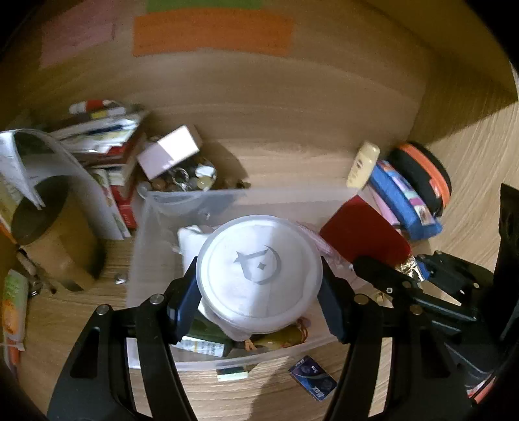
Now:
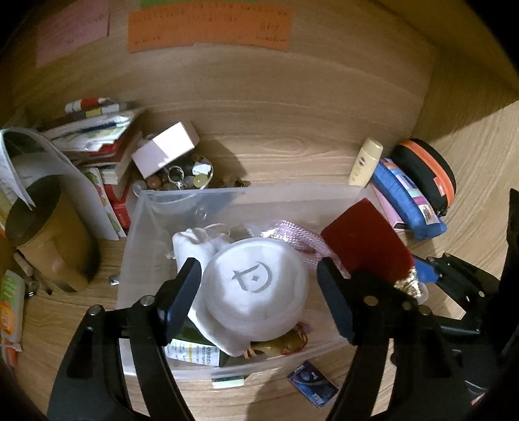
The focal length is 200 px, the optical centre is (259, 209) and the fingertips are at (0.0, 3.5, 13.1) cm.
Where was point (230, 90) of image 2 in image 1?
[232, 94]
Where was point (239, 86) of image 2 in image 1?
[241, 90]
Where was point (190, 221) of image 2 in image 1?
[194, 222]
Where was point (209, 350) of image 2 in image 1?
[213, 345]
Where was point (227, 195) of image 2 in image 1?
[229, 197]
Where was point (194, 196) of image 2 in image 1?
[198, 197]
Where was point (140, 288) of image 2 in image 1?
[146, 287]
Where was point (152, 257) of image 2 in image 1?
[157, 257]
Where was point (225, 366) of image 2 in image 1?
[228, 357]
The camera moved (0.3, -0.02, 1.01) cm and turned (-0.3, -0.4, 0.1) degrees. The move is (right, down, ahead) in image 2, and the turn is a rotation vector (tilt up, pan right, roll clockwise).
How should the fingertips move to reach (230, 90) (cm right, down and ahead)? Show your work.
In image 1: (232, 94)
Lens distortion: too large to triangulate
Estimated depth: about 22.6 cm
Right of the camera: about -3.8 cm
Down from the camera: about -15.7 cm
From the fingertips = (right, down, depth) - fingertips = (-3.8, -15.7, 22.6) - (0.0, 3.5, 13.1) = (-3.8, -19.2, 9.5) cm
Would the fingertips close on that exact spot? no
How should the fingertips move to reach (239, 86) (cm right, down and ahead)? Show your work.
In image 1: (241, 90)
Lens distortion: too large to triangulate
Estimated depth: about 22.5 cm
Right of the camera: about -2.6 cm
Down from the camera: about -16.2 cm
From the fingertips = (right, down, depth) - fingertips = (-2.6, -16.2, 22.5) - (0.0, 3.5, 13.1) = (-2.6, -19.7, 9.4) cm
Would the fingertips close on that exact spot? no
